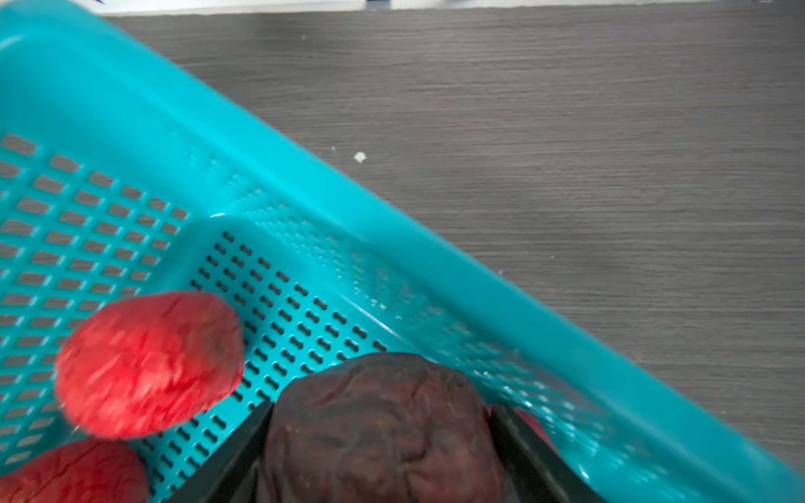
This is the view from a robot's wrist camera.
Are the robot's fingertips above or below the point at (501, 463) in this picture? above
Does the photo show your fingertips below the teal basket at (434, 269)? yes
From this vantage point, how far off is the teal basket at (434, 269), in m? about 0.077 m
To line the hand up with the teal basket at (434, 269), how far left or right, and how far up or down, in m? right: 0.012 m and up: 0.050 m
